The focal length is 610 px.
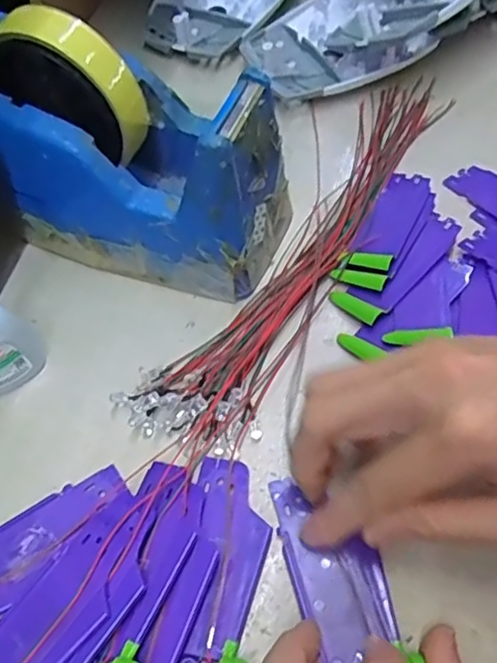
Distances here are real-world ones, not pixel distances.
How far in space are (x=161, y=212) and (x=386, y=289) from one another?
11.9cm

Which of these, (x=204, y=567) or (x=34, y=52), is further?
(x=34, y=52)

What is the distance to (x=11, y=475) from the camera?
27.7cm

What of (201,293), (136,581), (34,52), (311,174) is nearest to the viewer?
(136,581)

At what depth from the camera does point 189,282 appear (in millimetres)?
324

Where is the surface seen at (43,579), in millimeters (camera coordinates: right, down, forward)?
(-84, 102, 243)

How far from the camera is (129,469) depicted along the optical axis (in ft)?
0.904

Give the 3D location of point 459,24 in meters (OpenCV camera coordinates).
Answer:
(0.137, -0.199, 0.418)

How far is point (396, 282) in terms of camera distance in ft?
1.040

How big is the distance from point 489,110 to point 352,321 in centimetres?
18.5

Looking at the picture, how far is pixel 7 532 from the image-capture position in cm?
25.9

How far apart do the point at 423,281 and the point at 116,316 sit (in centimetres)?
16.1

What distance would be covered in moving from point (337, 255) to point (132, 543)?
0.592 feet

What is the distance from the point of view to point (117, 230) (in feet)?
1.031

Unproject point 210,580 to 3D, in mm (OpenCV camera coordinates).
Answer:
(-15, 101, 242)

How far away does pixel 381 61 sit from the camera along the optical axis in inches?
15.73

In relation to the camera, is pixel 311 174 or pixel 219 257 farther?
pixel 311 174

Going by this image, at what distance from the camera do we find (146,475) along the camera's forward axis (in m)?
0.272

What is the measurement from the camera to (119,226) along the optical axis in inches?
12.26

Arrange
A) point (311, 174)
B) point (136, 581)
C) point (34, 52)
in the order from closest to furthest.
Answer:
point (136, 581)
point (34, 52)
point (311, 174)

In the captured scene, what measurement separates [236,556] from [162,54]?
0.347m

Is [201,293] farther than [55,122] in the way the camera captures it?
Yes

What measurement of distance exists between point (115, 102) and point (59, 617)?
22.3 cm
